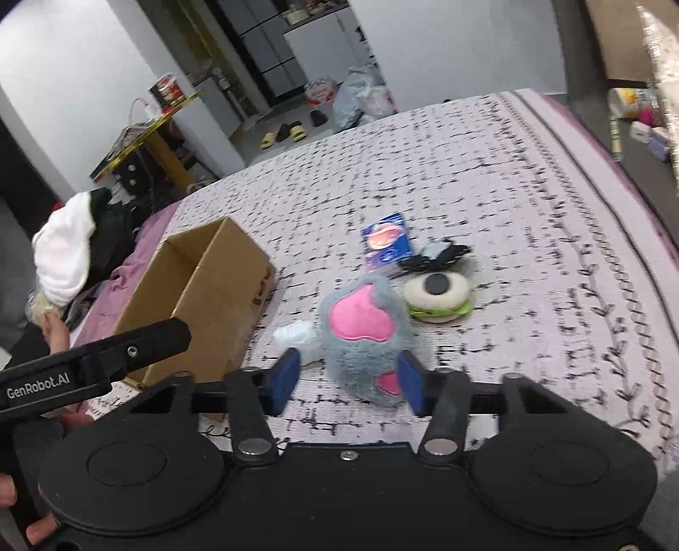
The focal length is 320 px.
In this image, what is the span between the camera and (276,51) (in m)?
2.629

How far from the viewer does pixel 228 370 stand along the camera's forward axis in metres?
0.298

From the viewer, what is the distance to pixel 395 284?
0.328 m

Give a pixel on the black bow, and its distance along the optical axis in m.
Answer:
(441, 260), 0.280 m

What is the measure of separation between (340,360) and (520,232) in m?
0.228

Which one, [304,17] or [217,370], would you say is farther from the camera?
[304,17]

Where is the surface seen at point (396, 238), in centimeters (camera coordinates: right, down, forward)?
(5.0, -4.3, 33.6)

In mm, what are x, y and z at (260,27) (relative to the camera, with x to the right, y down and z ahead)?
(-913, -2600, 2398)

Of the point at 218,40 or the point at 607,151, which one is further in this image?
the point at 218,40

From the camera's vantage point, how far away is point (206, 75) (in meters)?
2.485

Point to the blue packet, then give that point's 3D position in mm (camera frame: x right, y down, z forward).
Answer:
[388,245], at (41, -36, 336)

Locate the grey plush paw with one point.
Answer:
(364, 338)

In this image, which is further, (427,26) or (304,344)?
(427,26)

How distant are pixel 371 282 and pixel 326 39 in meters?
2.749

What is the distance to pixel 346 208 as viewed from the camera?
1.473ft

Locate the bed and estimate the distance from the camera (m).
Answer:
(531, 177), 0.337 m

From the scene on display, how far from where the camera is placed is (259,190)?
64.0 centimetres

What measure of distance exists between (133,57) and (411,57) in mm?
1587

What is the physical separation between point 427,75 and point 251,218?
126.6cm

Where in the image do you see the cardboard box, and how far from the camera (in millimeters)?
(203, 297), 284 millimeters

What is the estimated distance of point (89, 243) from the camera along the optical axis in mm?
711

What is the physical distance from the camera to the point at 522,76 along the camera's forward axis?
1146 mm
